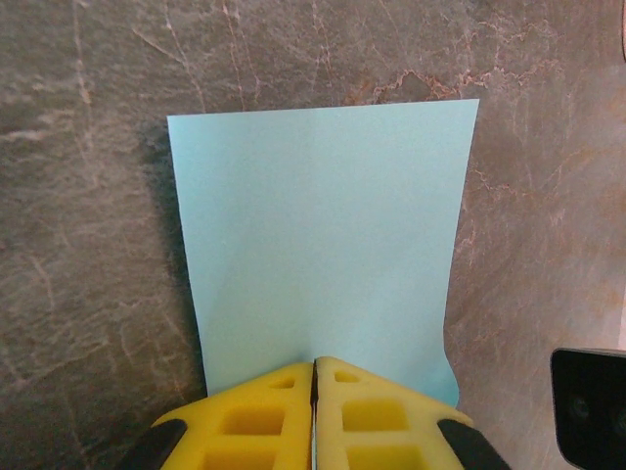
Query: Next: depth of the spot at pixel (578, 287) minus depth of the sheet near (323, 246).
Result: Roughly 209 millimeters.
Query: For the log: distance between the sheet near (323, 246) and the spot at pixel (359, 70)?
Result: Roughly 47 millimeters.
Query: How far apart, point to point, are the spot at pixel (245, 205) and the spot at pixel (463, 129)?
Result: Roughly 99 millimeters.
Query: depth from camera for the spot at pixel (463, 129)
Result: Roughly 141 millimeters.
